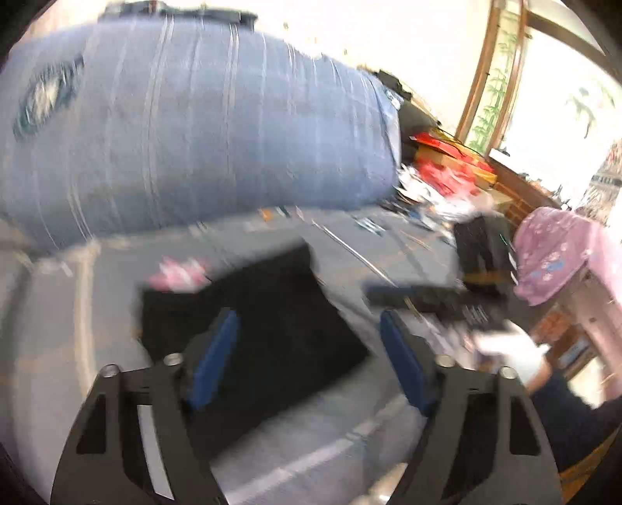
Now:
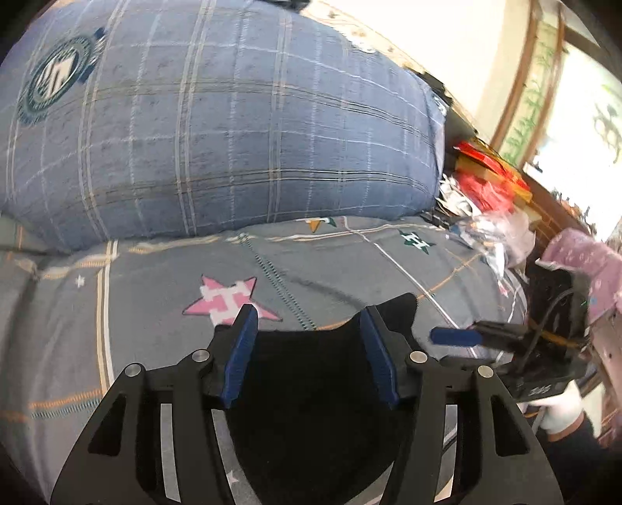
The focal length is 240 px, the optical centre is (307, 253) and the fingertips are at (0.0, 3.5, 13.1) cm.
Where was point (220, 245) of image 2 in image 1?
[182, 234]
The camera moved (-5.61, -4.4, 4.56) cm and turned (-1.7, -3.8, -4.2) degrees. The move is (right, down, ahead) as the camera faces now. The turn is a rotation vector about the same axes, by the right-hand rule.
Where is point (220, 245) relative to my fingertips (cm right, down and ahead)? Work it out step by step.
Same point in image 1: (182, 234)
Lens distortion: too large to triangulate
Estimated depth ≈ 34.5 cm
Right of the camera ≈ -13.2 cm
Down from the camera ≈ -1.3 cm
From the fingertips = (right, down, depth) − fingertips = (-13.2, -1.3, 34.5) − (0.0, 3.5, 13.1) = (-13.2, -4.8, 21.4) cm
If I closed now, would that point be between the fingertips? no
